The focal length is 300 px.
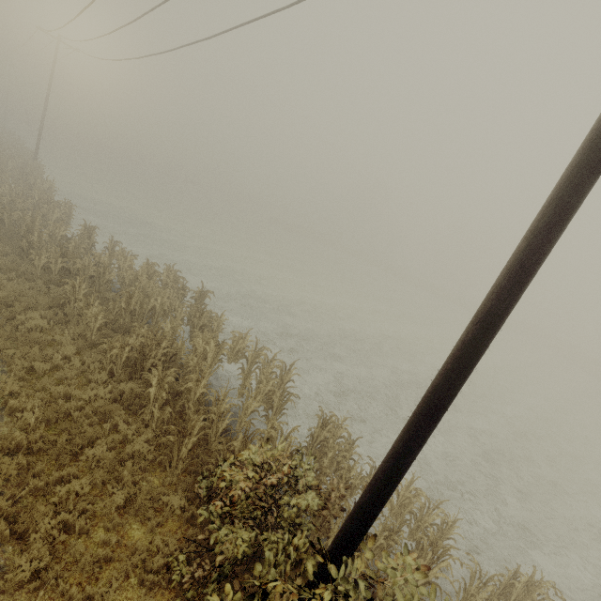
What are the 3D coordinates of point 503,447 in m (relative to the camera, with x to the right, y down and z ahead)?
(10.09, 7.29, 14.91)

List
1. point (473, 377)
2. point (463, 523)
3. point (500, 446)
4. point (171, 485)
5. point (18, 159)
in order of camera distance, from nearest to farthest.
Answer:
point (171, 485)
point (463, 523)
point (500, 446)
point (473, 377)
point (18, 159)

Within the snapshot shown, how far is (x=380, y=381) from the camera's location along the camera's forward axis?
1648 cm

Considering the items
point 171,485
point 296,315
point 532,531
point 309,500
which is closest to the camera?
point 309,500

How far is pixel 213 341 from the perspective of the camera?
10898 millimetres

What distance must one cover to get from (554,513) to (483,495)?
3.37m

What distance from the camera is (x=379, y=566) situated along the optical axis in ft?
12.3

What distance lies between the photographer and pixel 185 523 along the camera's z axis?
642cm

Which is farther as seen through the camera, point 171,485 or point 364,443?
point 364,443

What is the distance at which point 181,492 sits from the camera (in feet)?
23.0

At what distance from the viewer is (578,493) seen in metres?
13.7

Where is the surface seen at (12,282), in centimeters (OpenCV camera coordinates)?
(-1106, -70, 1155)

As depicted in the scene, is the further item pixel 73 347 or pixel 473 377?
pixel 473 377

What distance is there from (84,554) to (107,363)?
5.42m

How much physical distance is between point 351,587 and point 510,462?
47.3 feet

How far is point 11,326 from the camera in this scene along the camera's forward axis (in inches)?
382

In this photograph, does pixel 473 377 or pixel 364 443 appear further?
pixel 473 377

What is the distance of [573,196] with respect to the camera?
7.90 ft

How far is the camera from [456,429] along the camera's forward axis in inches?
583

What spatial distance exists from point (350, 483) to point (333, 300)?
21477mm

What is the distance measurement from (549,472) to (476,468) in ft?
16.7
